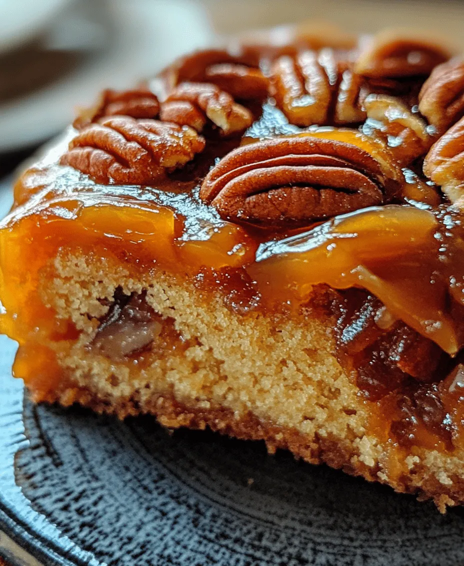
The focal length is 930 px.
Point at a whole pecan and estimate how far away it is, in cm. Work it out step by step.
Position in the image: (295, 181)
Endpoints: (200, 190), (391, 181)
Apparent span = sqrt((391 - 200)**2 + (190 - 181)**2) = 191 px
True span ~ 3.1 cm
Distance from the camera = focal length * true span / apparent span = 930 * 3.1 / 191 = 15.1 cm
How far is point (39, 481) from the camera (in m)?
0.157
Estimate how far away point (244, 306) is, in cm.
15.3
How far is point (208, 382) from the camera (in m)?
0.166
